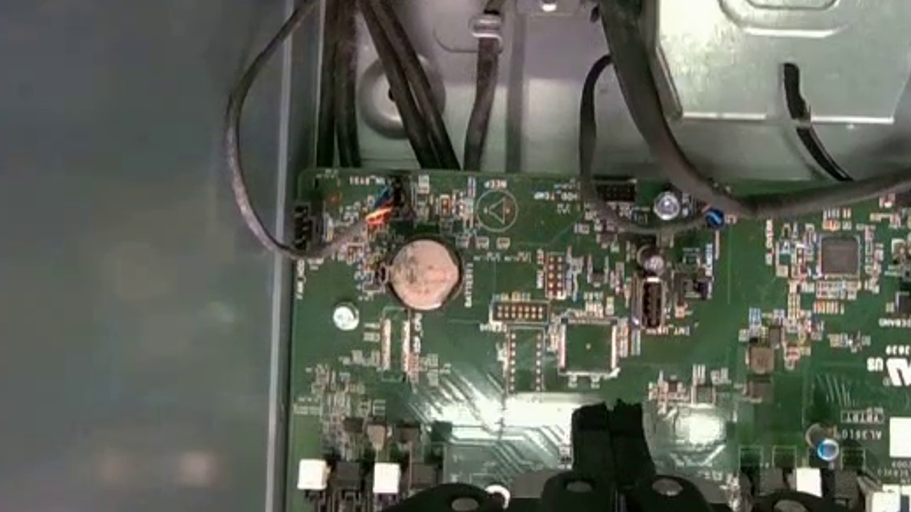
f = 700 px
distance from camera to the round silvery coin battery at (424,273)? Approximately 20.1 cm
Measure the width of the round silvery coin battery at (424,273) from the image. Approximately 2.1 cm
